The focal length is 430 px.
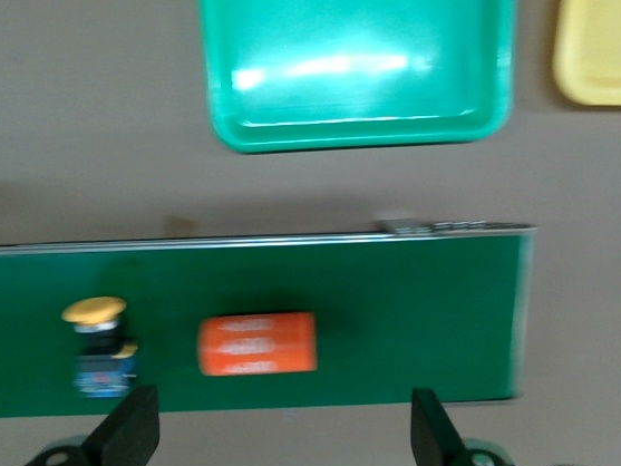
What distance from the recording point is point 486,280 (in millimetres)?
351

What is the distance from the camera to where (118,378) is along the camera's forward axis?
35.3cm

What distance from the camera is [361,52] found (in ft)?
1.236

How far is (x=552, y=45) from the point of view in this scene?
0.372m

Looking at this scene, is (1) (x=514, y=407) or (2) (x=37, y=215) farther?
(1) (x=514, y=407)

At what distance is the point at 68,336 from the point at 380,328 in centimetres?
26.0

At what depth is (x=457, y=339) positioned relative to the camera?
362 millimetres

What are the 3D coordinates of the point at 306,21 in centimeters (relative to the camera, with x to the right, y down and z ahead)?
(-0.4, -18.1, 37.2)

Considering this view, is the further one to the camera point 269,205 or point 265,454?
point 265,454

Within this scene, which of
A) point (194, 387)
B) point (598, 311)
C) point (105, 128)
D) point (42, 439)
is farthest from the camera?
point (42, 439)

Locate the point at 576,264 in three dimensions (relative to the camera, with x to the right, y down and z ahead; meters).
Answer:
(0.261, 0.031, 0.416)

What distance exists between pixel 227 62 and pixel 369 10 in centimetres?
12.9

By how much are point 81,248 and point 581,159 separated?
1.453 feet

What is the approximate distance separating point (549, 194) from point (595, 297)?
12.0 cm

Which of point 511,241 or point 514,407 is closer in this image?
point 511,241

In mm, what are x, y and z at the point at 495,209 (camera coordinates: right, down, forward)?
(175, -23, 405)

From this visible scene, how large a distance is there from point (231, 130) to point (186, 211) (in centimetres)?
9.0

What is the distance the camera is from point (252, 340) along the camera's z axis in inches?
12.56

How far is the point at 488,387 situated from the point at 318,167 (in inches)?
9.76

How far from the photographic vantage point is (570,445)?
1.509 feet

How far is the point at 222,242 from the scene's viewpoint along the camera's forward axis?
13.58 inches

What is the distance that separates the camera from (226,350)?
31.8 centimetres

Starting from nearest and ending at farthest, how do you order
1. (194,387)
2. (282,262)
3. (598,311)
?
(282,262), (194,387), (598,311)
